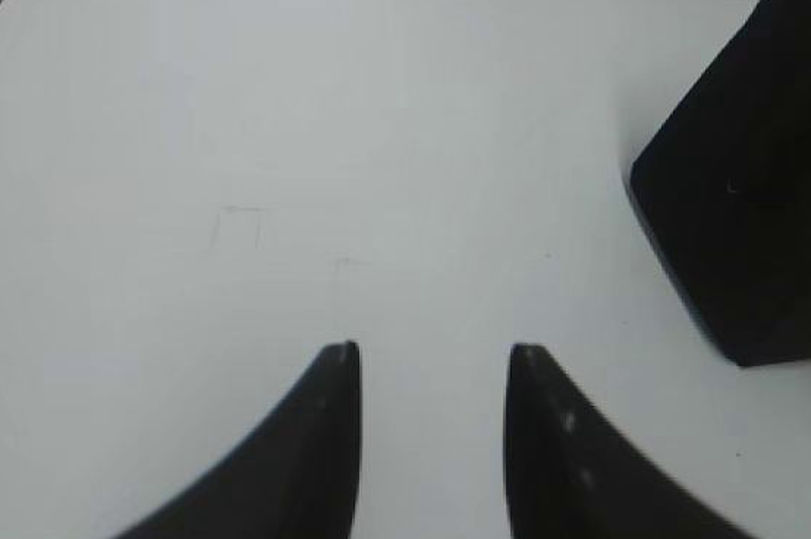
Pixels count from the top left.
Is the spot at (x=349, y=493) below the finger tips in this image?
Yes.
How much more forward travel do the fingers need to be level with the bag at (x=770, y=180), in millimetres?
259mm more.
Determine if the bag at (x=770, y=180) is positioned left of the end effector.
no
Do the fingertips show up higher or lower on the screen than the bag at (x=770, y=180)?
In the photo, the fingertips appear lower than the bag at (x=770, y=180).
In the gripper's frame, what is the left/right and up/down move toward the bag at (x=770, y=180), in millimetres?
Move 178mm right and 48mm down.
